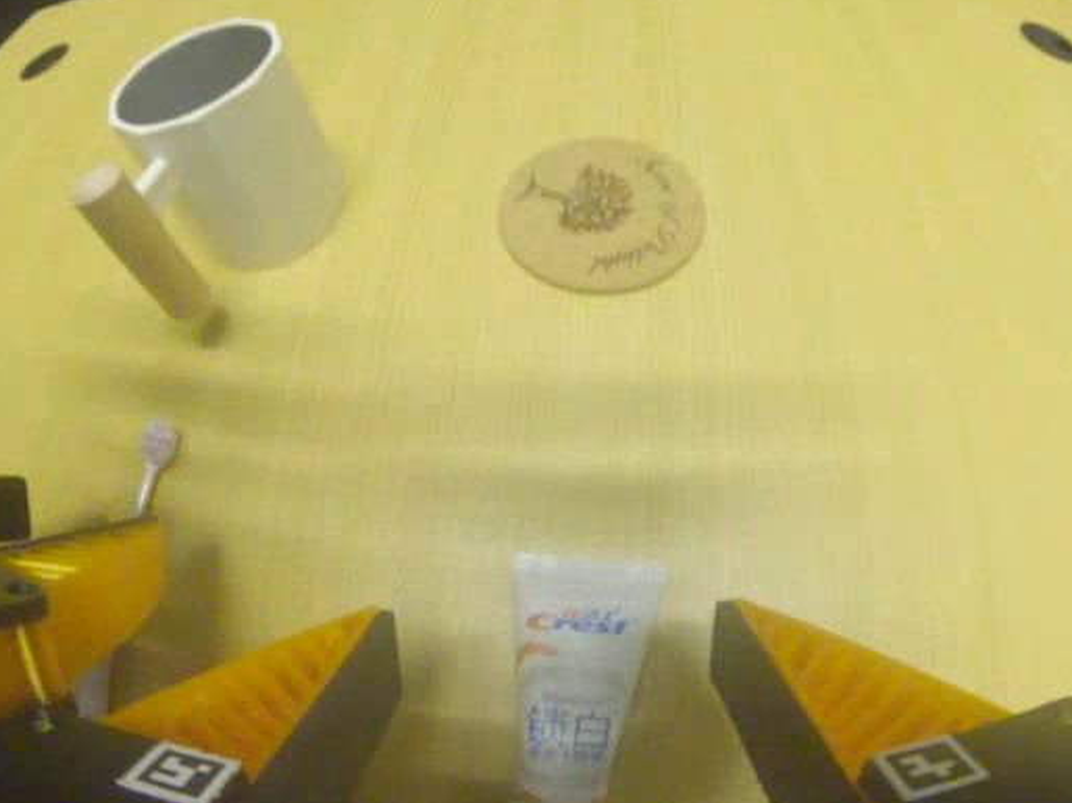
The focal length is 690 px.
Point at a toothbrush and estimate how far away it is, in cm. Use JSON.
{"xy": [155, 433], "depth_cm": 23.6}
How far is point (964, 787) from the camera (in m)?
0.06
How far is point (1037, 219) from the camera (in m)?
0.28
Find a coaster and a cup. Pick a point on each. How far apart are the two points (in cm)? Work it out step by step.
Coaster: at (600, 194), depth: about 29.3 cm
Cup: at (211, 117), depth: about 19.9 cm
Difference in the image plane: about 13.8 cm
Depth difference = 29.3 - 19.9 = 9.4 cm
Distance = sqrt(difference in the image plane^2 + depth difference^2) = sqrt(13.8^2 + 9.4^2) = 16.7 cm
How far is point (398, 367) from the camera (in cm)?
25.5
